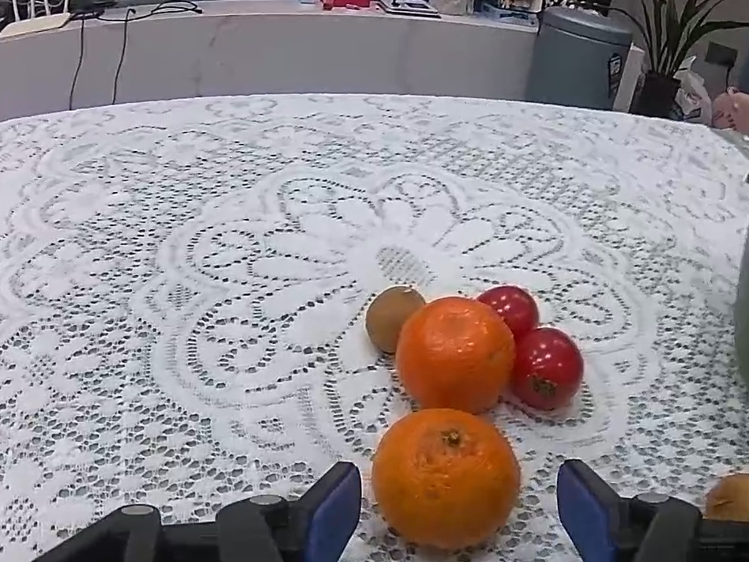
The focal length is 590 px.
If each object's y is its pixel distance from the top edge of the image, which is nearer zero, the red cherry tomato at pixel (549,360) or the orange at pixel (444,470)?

The red cherry tomato.

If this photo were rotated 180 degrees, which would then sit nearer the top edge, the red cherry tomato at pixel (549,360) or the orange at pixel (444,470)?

The orange.

